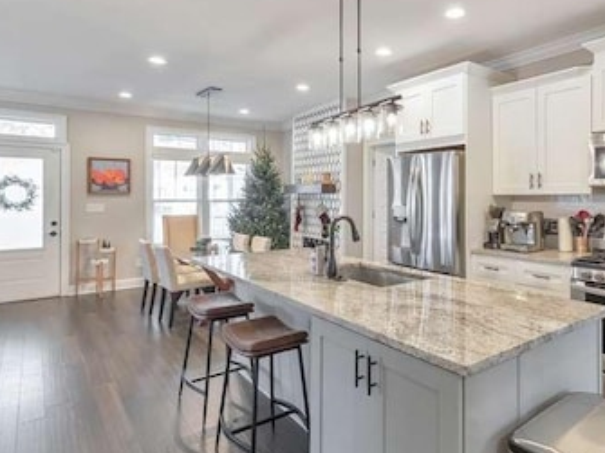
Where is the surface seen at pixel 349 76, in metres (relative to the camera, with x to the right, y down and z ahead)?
(0.56, -1.61, 5.11)

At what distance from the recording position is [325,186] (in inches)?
263

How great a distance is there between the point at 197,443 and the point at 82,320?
3464 mm

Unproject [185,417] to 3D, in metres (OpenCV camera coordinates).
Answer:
(-0.69, 1.20, 3.10)

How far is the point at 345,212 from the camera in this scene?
21.0 feet

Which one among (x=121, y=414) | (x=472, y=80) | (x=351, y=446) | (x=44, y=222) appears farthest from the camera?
(x=44, y=222)

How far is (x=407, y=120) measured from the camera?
442cm

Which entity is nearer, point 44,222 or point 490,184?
point 490,184

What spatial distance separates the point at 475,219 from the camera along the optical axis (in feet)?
12.6

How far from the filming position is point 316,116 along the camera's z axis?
7.19 meters

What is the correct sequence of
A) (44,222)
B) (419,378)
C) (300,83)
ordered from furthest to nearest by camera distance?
1. (44,222)
2. (300,83)
3. (419,378)

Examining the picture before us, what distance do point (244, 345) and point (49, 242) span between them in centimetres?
563

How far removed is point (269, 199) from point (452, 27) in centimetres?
450

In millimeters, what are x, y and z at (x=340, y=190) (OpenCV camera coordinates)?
(582, -484, 6452)

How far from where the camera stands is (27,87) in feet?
21.4

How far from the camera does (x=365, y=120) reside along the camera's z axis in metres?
2.81

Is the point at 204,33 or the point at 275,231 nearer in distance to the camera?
the point at 204,33

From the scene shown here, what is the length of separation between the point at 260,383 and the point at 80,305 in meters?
3.92

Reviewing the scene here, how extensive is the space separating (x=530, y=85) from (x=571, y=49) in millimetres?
466

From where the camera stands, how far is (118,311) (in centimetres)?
613

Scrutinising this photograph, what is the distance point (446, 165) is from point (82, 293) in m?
5.57

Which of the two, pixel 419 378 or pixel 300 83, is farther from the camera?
pixel 300 83

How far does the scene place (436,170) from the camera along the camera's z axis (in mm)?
3985
